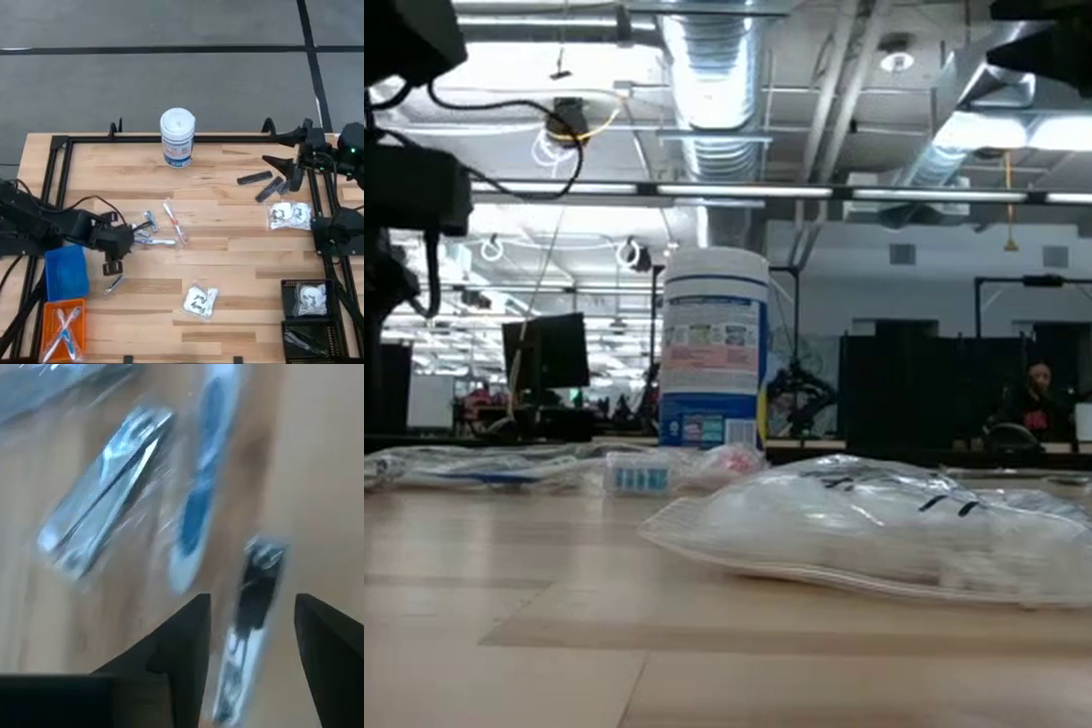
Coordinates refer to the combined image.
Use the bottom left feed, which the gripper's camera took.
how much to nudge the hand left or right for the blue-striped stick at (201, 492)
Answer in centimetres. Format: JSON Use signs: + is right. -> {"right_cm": -2.2}
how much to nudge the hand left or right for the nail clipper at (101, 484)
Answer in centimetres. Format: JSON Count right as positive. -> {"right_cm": -6.5}
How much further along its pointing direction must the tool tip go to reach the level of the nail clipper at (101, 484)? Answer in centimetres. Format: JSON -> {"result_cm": 4.4}
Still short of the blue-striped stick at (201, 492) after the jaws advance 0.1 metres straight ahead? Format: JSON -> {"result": false}
